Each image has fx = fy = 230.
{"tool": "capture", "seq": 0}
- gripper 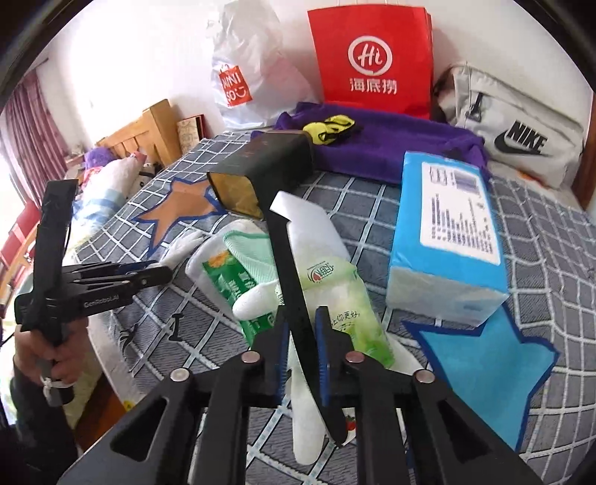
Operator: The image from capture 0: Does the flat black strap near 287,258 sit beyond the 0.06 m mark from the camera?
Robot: Yes
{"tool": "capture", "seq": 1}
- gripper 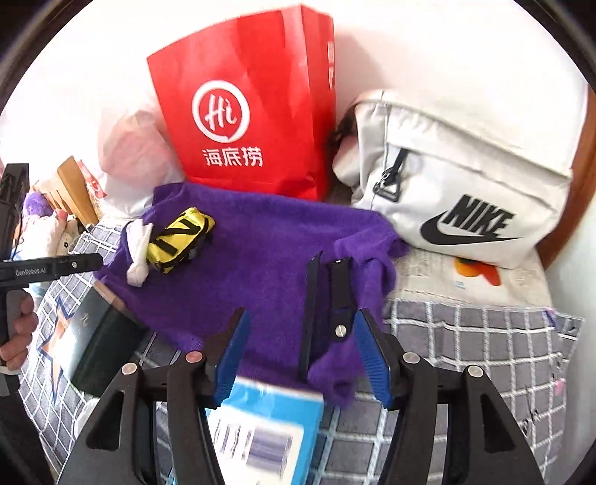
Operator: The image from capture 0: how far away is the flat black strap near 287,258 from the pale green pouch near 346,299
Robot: Somewhere around 0.048 m.
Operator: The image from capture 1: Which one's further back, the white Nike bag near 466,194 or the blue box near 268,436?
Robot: That would be the white Nike bag.
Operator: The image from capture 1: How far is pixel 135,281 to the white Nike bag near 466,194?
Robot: 0.411 m or so.
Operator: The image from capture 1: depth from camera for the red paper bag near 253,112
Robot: Close to 0.220 m.
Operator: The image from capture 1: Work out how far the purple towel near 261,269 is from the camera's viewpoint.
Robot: 0.265 m, roughly.
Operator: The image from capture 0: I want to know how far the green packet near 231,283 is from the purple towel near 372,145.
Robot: roughly 0.309 m
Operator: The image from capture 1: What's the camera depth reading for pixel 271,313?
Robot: It's 0.229 m away.
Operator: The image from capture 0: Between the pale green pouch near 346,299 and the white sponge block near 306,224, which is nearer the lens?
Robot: It looks like the pale green pouch is nearer.
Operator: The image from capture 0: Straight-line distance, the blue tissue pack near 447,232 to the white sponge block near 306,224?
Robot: That's roughly 0.106 m.
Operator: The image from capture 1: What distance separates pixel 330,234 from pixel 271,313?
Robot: approx 0.122 m
